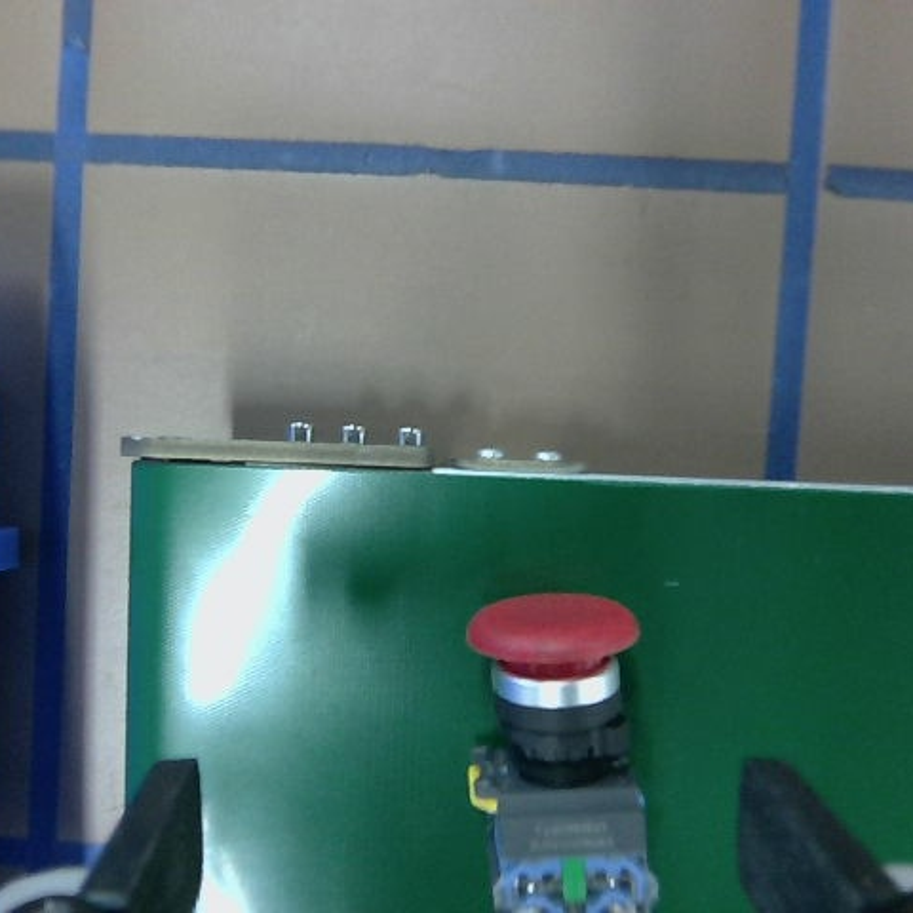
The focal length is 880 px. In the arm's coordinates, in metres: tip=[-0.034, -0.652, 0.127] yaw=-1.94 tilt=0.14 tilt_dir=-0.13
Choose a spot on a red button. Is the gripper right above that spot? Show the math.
Red button: at (546, 636)
Going straight down, the gripper lands at: (470, 690)
Error right in the picture ≈ 0.019 m
Error up in the picture ≈ 0.015 m
Picture right, in the arm's axes = (cos(yaw), sin(yaw)) = (cos(-1.94), sin(-1.94)) = (-0.361, -0.933)
Picture up, in the arm's axes = (-sin(yaw), cos(yaw)) = (0.933, -0.361)
Move = error right × picture right + error up × picture up = 0.019 × (-0.361, -0.933) + 0.015 × (0.933, -0.361) = (0.007, -0.023) m
Goal = tip + move = (-0.034, -0.652) + (0.007, -0.023) = (-0.027, -0.675) m
Length of the move = √(0.007² + (-0.023)²) = 0.024 m
Lined up (within 0.02 m)? 0.024 ≥ 0.02, so no
